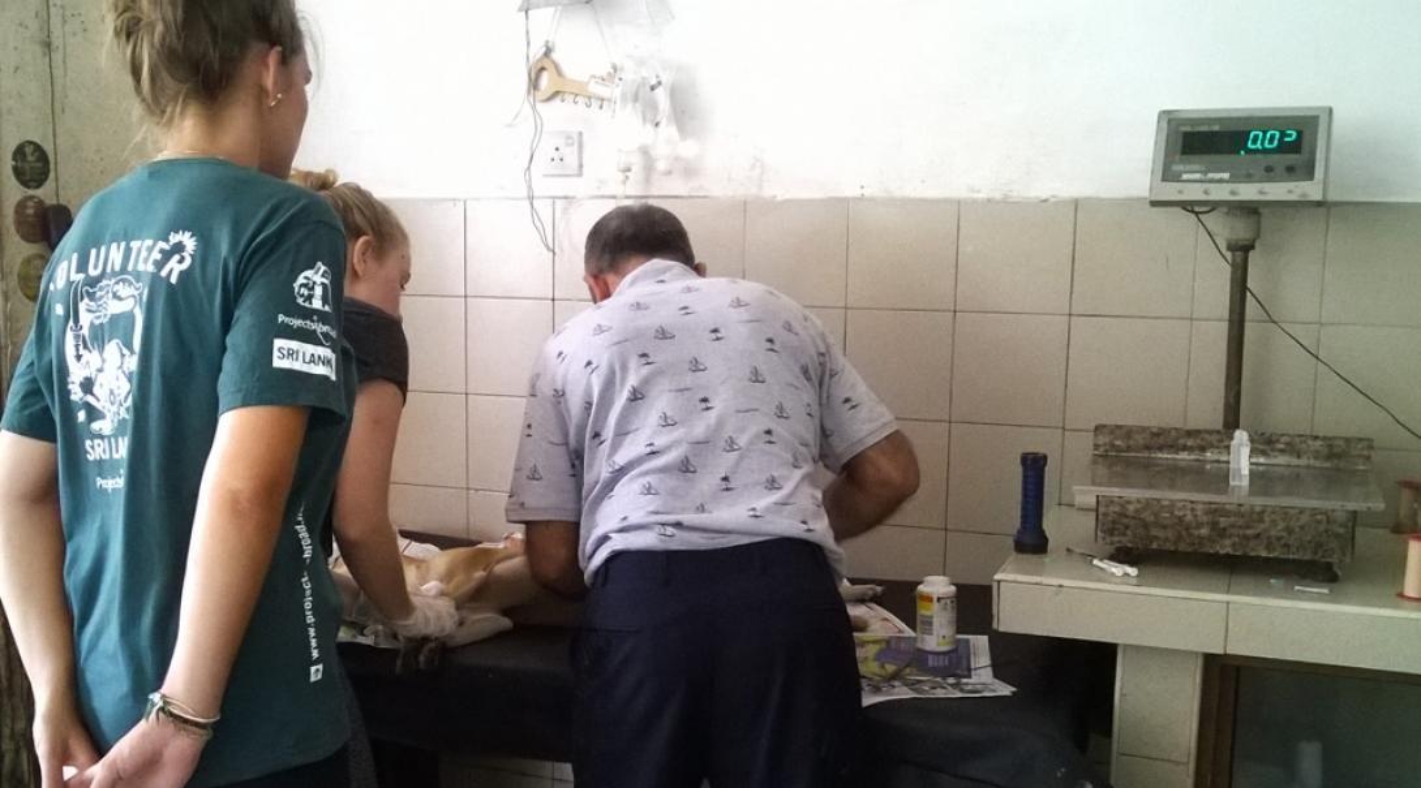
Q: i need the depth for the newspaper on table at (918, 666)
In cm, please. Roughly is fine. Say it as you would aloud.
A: Two hundred eighty-eight centimetres.
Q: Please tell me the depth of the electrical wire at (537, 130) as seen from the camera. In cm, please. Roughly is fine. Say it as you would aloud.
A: Three hundred sixty-two centimetres.
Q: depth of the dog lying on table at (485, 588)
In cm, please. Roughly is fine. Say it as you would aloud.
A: Three hundred six centimetres.
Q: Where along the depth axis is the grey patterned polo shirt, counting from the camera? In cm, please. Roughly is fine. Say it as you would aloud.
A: Two hundred sixty-nine centimetres.
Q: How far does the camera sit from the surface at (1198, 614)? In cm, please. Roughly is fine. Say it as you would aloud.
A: Two hundred sixty-seven centimetres.
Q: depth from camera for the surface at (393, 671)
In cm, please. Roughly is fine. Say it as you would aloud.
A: Two hundred ninety-six centimetres.
